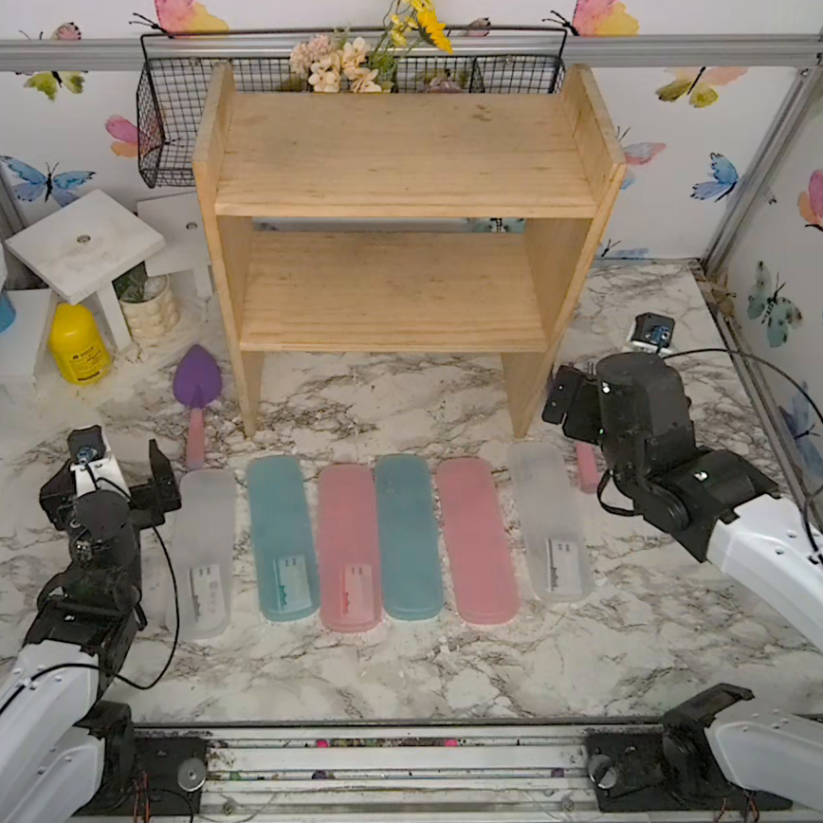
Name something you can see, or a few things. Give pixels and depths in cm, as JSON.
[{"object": "purple toy trowel", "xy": [198, 381], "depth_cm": 108.8}, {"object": "small potted plant", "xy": [148, 302], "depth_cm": 106.7}, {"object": "small white stool", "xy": [82, 249], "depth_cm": 94.2}, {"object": "black wire basket", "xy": [167, 99], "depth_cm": 98.6}, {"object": "yellow bottle", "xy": [78, 345], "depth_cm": 99.4}]
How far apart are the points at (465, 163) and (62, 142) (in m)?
0.658
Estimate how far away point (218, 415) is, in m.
1.047
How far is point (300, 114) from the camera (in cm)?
79.0
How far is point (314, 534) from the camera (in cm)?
92.5
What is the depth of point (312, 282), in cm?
92.4
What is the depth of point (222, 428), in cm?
103.3
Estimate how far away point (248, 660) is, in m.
0.832
